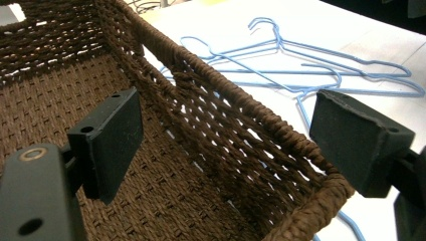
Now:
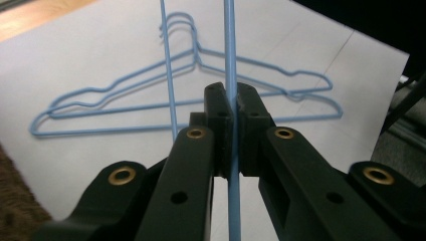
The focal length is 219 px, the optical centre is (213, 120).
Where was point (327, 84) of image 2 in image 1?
[405, 73]
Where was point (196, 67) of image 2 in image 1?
[279, 51]
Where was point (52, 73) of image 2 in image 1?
hidden
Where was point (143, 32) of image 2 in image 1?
[235, 27]
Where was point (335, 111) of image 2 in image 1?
[415, 92]
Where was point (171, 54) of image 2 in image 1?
[259, 42]
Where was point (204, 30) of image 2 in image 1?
[284, 29]
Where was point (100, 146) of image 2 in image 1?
hidden
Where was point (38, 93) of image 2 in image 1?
hidden
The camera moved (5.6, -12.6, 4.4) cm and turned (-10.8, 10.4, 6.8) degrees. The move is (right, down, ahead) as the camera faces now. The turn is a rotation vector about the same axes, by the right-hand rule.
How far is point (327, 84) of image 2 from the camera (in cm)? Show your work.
Match in image 1: (405, 73)
Lens distortion: small
With the camera's turn undone = (405, 73) rotated by (10.8, -10.4, -6.8) degrees = (345, 17)
Parallax in y = 17 - 84 = -67 px
Pixels from centre = 17 - 120 = -103 px
Depth = (focal length * move down - pixels from centre * move ahead) / parallax = (219 * (-12.6) - (-103) * 4.4) / (-67) = (-2759.4 - (-453.2)) / (-67) = -2306.2 / (-67) = 34.4 cm
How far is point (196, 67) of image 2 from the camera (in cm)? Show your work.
Match in image 1: (279, 51)
Lens distortion: small
With the camera's turn undone = (279, 51) rotated by (10.8, -10.4, -6.8) degrees = (230, 0)
Parallax in y = 0 - 67 = -67 px
Pixels from centre = 0 - 120 = -120 px
Depth = (focal length * move down - pixels from centre * move ahead) / parallax = (219 * (-12.6) - (-120) * 4.4) / (-67) = (-2759.4 - (-528)) / (-67) = -2231.4 / (-67) = 33.3 cm
